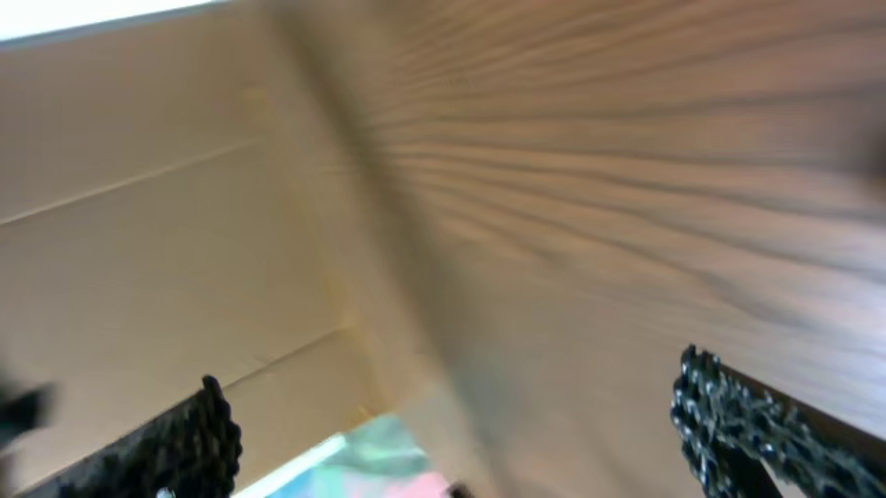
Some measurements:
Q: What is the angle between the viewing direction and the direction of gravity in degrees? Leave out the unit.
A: 68
